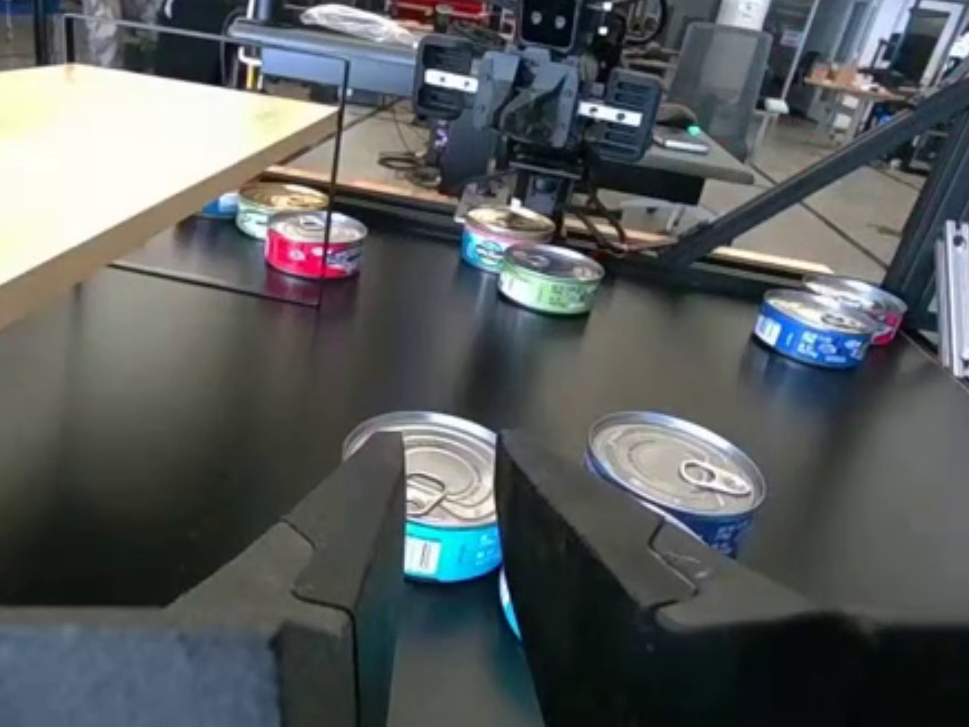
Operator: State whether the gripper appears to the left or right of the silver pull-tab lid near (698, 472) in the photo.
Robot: Left
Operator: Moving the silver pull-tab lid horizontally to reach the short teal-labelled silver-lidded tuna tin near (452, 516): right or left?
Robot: Left
